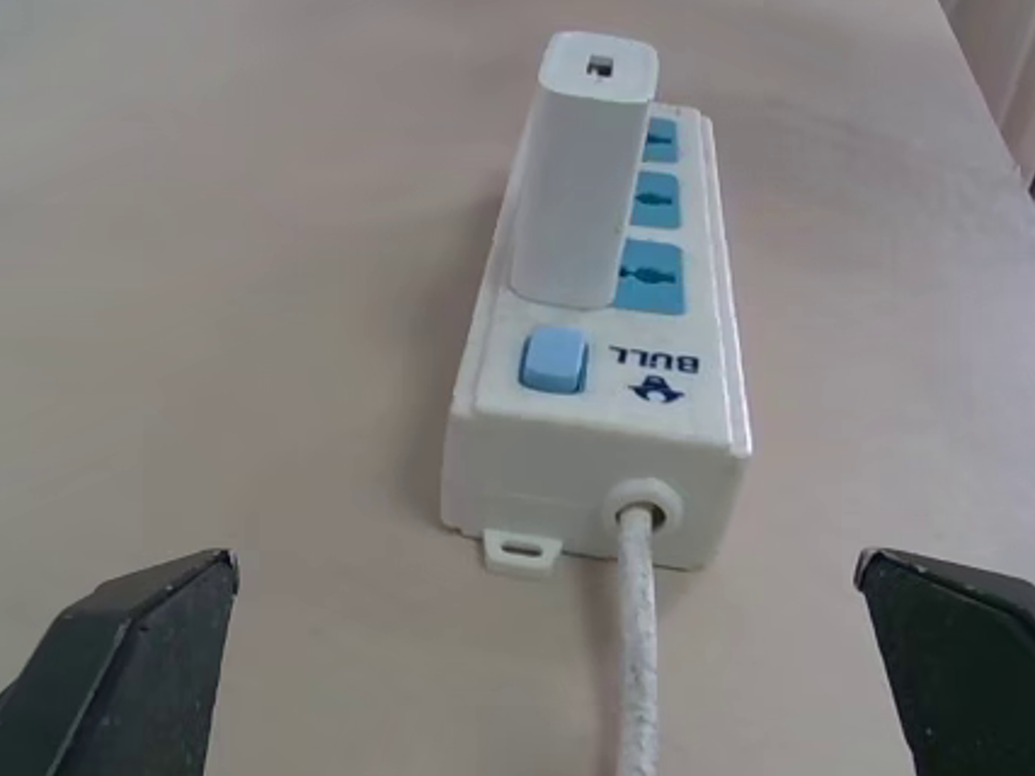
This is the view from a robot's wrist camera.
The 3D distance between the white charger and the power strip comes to 44 mm.
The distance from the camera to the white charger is 175 mm.
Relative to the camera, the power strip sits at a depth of 178 mm.
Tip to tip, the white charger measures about 53 mm.
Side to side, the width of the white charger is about 23 mm.
